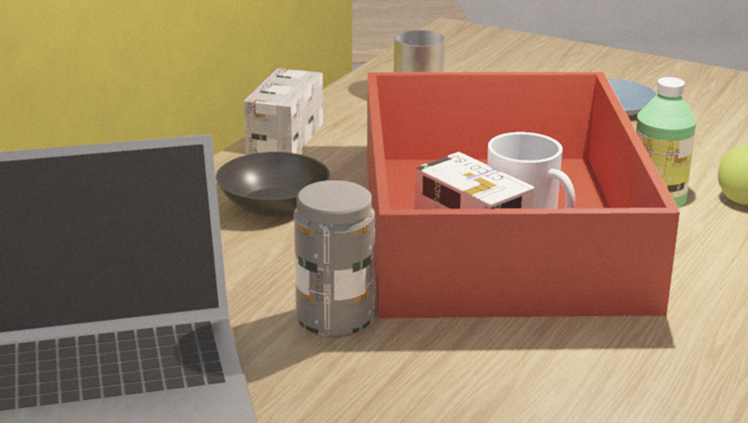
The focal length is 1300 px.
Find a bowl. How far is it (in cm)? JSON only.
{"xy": [269, 181], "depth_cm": 161.4}
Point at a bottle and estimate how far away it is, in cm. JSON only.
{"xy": [669, 136], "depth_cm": 153.5}
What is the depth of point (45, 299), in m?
1.28
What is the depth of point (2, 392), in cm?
119.6
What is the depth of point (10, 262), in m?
1.27
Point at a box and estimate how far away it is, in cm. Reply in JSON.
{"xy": [283, 112], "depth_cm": 166.7}
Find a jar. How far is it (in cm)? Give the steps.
Location: (334, 258)
Edges: (334, 181), (334, 337)
Size in pixels = 337 - 181 = 156 px
Actual size ~ 15.6 cm
Distance from the camera = focal length * actual size / size in pixels = 1300 * 15.6 / 156 = 130.0 cm
